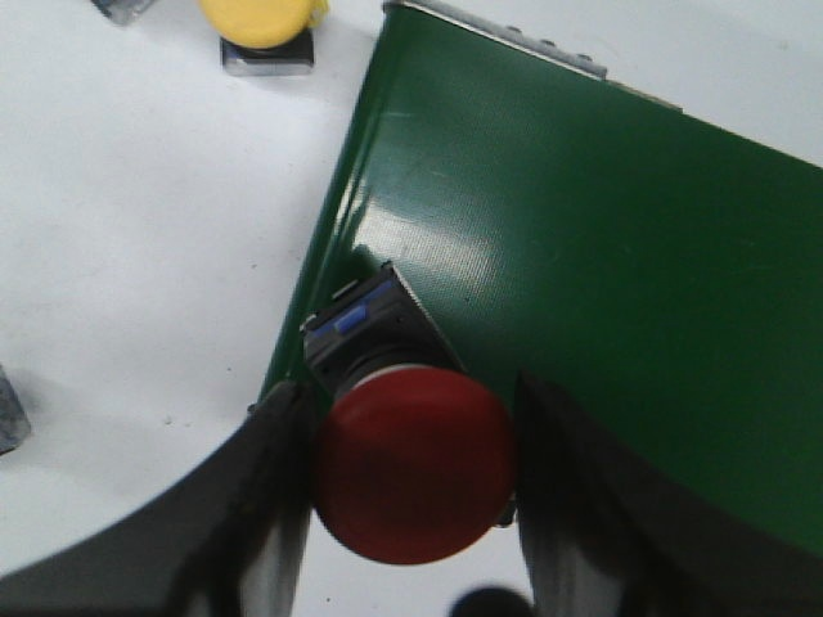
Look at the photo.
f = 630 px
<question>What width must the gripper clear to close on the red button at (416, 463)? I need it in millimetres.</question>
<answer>My estimate is 37 mm.</answer>
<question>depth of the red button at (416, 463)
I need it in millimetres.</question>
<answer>Depth: 112 mm.</answer>
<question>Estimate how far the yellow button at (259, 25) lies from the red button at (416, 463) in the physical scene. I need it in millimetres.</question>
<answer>approx 154 mm</answer>
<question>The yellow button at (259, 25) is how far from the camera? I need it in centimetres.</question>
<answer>About 20.3 cm.</answer>
